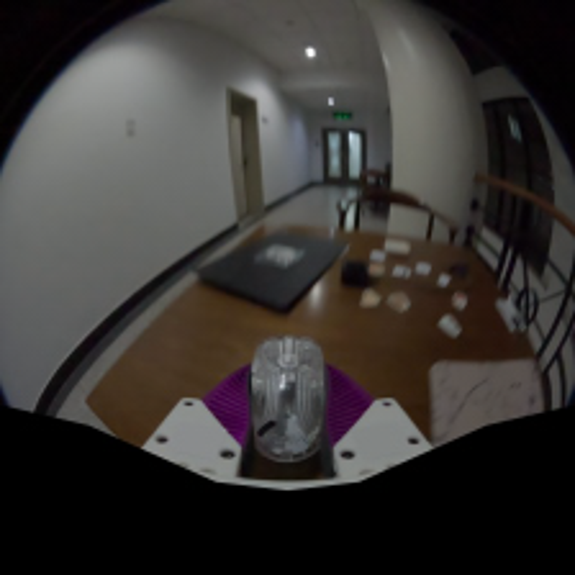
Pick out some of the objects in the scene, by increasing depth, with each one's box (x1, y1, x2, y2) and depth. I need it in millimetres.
1. small beige object: [388, 293, 411, 313], 356 mm
2. small beige object: [359, 288, 380, 308], 367 mm
3. small black box: [341, 262, 370, 288], 395 mm
4. small black box: [449, 264, 470, 277], 427 mm
5. black laptop: [198, 234, 347, 313], 443 mm
6. small beige object: [367, 262, 385, 277], 448 mm
7. wooden chair: [339, 185, 459, 244], 1176 mm

